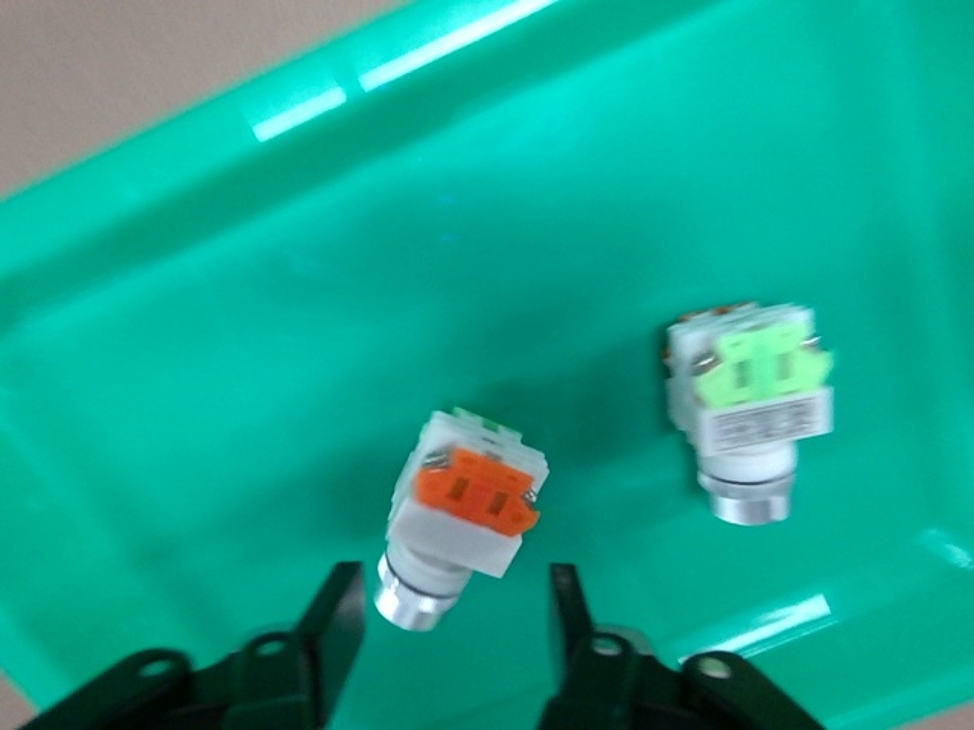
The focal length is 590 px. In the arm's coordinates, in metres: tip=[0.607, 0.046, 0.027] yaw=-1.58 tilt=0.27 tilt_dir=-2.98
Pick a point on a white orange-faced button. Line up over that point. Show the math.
White orange-faced button: pixel (461, 508)
Going straight down, the gripper lands at: (454, 587)
Offset right in the image: about 0.003 m
Offset up in the image: about 0.027 m
Image right, in the arm's axes = (cos(yaw), sin(yaw)) = (cos(-1.58), sin(-1.58)) = (-0.009, -1.000)
Image up, in the arm's axes = (-sin(yaw), cos(yaw)) = (1.000, -0.009)
Move = offset right * image right + offset up * image up = 0.003 * (-0.009, -1.000) + 0.027 * (1.000, -0.009) = (0.027, -0.003) m
New position = tip + move = (0.607, 0.046) + (0.027, -0.003) = (0.634, 0.043) m
Length of the move = sqrt(0.027^2 + (-0.003)^2) = 0.027 m
Lined up to begin with (within 0.02 m)? 0.027 >= 0.02, so no
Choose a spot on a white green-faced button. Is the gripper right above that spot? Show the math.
White green-faced button: pixel (752, 397)
Going straight down, the gripper lands at: (454, 587)
Offset right in the image: about 0.082 m
Offset up in the image: about 0.054 m
Image right, in the arm's axes = (cos(yaw), sin(yaw)) = (cos(-1.58), sin(-1.58)) = (-0.009, -1.000)
Image up, in the arm's axes = (-sin(yaw), cos(yaw)) = (1.000, -0.009)
Move = offset right * image right + offset up * image up = 0.082 * (-0.009, -1.000) + 0.054 * (1.000, -0.009) = (0.053, -0.082) m
New position = tip + move = (0.607, 0.046) + (0.053, -0.082) = (0.660, -0.036) m
Length of the move = sqrt(0.053^2 + (-0.082)^2) = 0.098 m
Lined up (within 0.02 m)? 0.098 >= 0.02, so no
